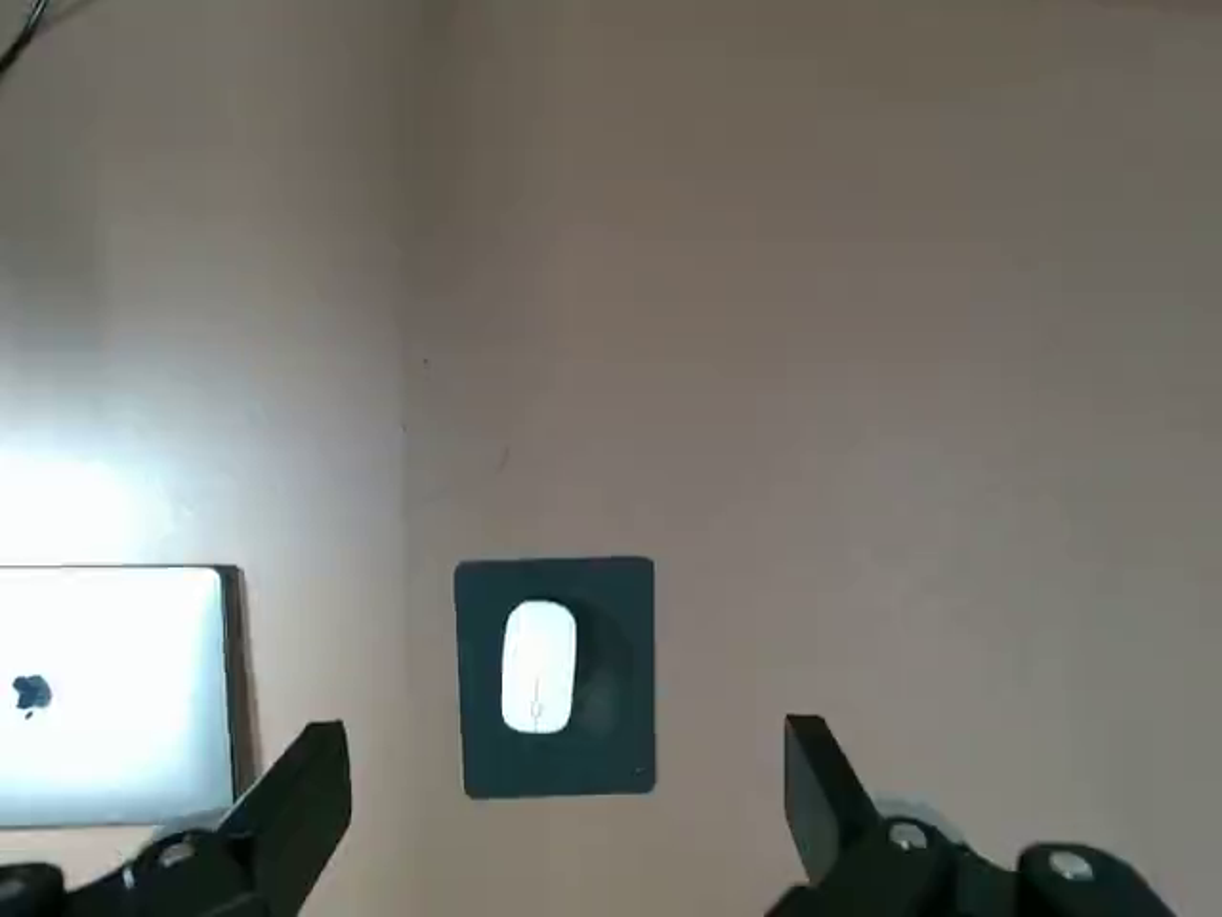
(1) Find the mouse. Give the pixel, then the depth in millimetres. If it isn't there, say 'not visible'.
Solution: column 537, row 663, 597 mm
